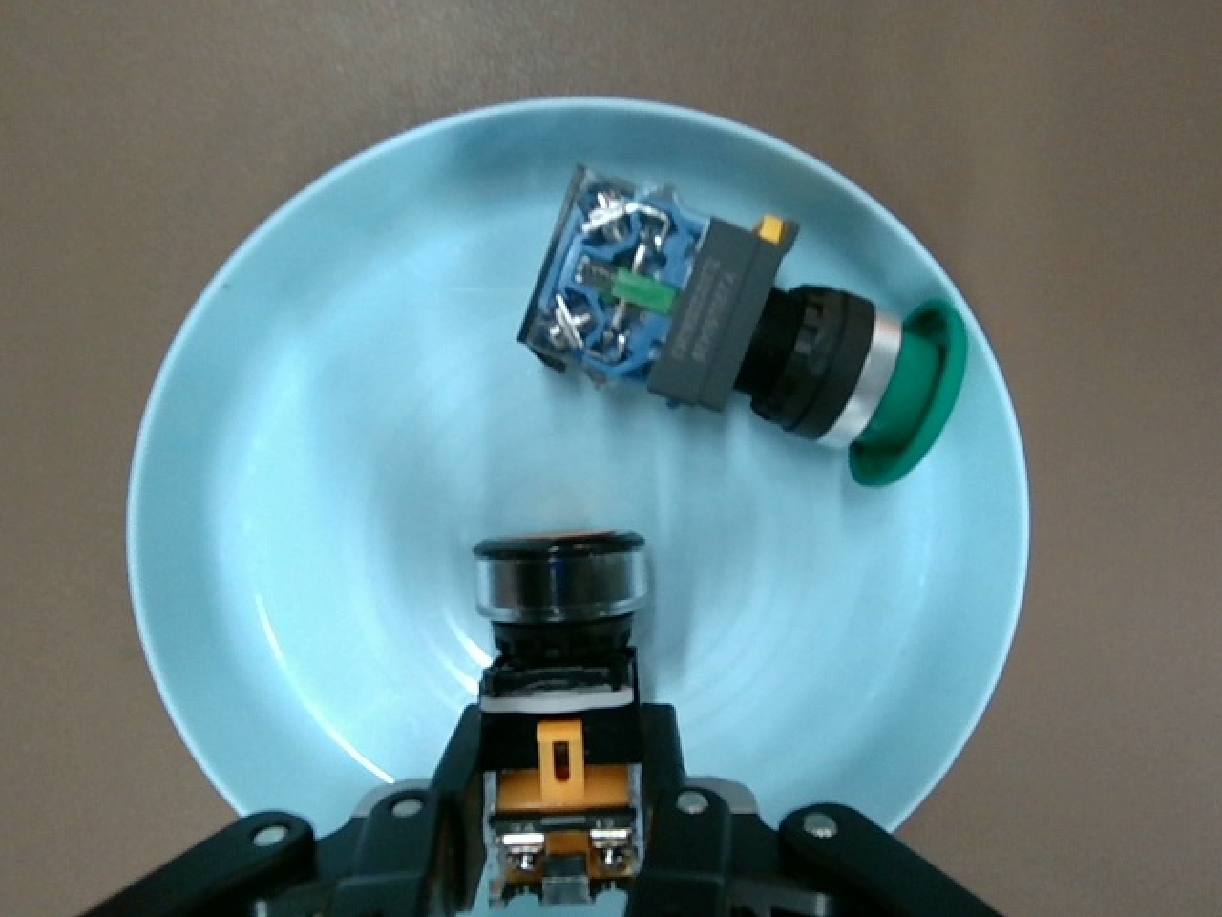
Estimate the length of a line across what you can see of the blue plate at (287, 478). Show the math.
Physical size ~ 17.7 cm
Edge pixels: (134, 462), (1024, 465)
Apparent size = sqrt((1024 - 134)**2 + (465 - 462)**2) = 890 px
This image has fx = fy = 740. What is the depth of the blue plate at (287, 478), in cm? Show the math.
Depth = focal length * physical size / apparent size = 740 * 17.7 / 890 = 14.7 cm
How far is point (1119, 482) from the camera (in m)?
0.176
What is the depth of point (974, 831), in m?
0.195
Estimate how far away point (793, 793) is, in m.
0.185
